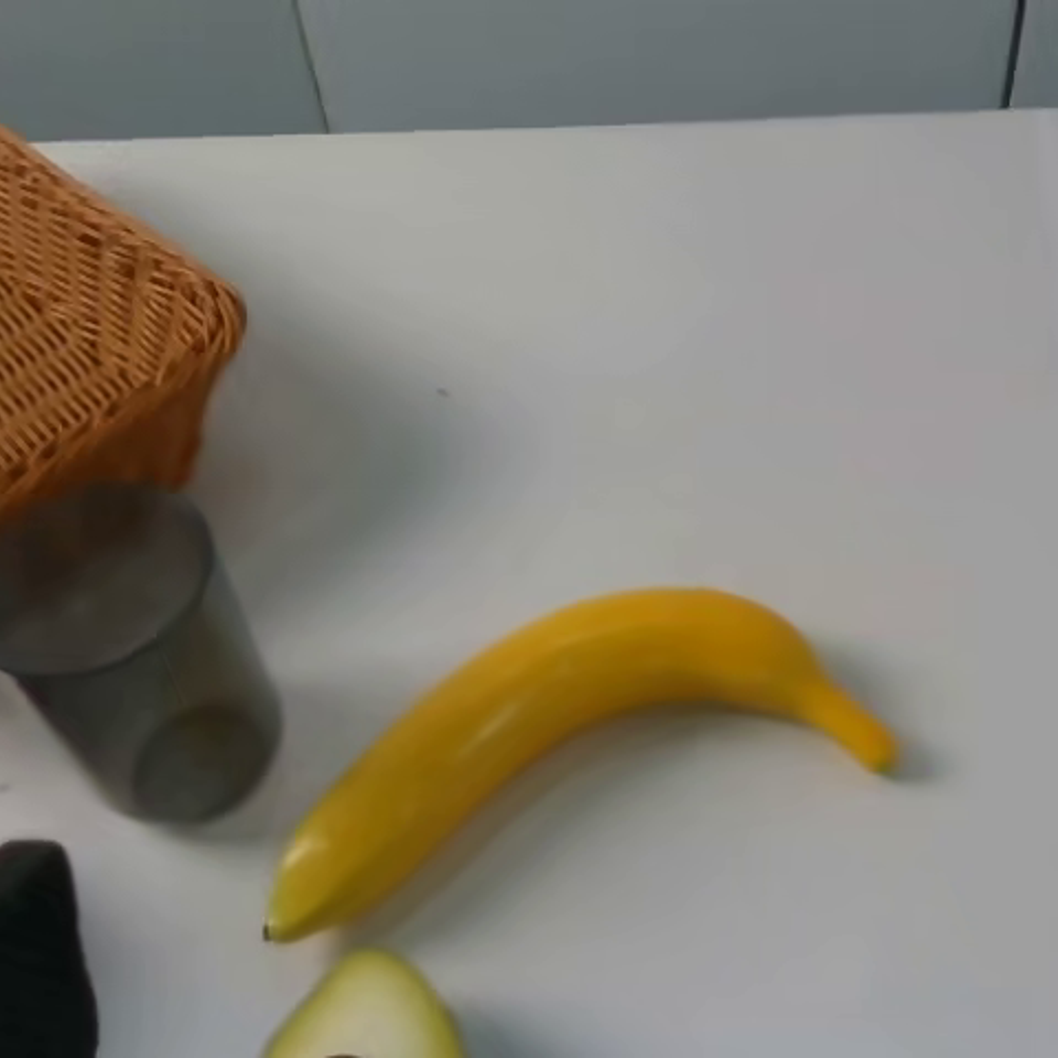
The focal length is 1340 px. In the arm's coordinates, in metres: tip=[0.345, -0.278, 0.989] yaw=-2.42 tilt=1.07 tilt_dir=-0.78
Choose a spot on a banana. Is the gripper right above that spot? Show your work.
Banana: at (611, 655)
Where the gripper would land: below the picture
Gap right in the picture ≈ -0.006 m
Gap up in the picture ≈ 0.179 m
Picture right, in the arm's axes = (cos(yaw), sin(yaw)) = (cos(-2.42), sin(-2.42)) = (-0.751, -0.661)
Picture up, in the arm's axes = (-sin(yaw), cos(yaw)) = (0.661, -0.751)
Move = gap right × picture right + gap up × picture up = -0.006 × (-0.751, -0.661) + 0.179 × (0.661, -0.751) = (0.123, -0.130) m
Goal = tip + move = (0.345, -0.278) + (0.123, -0.130) = (0.468, -0.408) m
Distance to move = √(0.123² + (-0.130)²) = 0.179 m
Lined up (within 0.02 m)? 0.179 ≥ 0.02, so no
